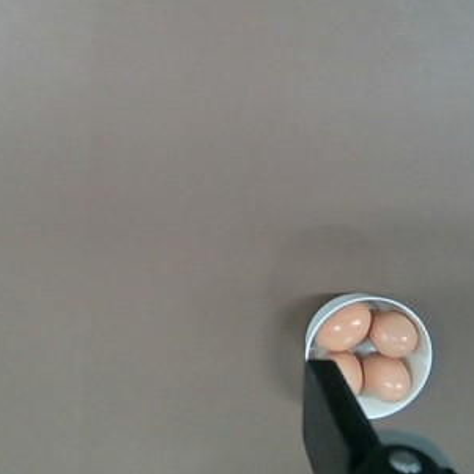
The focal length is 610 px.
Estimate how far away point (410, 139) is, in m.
0.587
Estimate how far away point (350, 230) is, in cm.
59.5
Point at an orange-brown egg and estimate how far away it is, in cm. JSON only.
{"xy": [385, 375], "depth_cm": 56.3}
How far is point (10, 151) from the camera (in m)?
0.582
